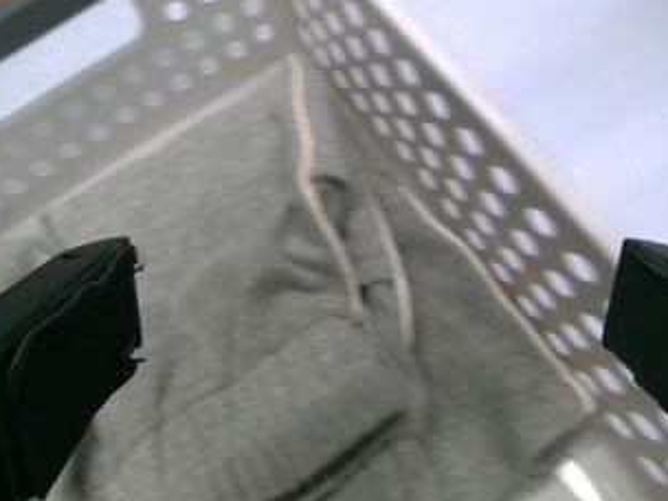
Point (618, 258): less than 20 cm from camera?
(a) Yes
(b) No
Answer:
a
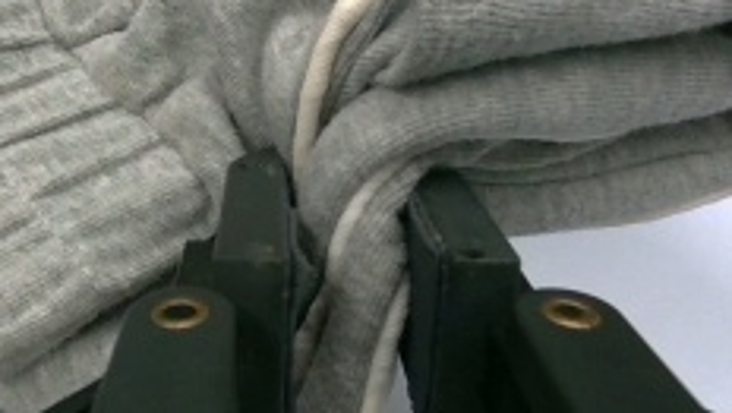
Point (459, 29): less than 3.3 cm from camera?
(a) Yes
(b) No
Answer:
b
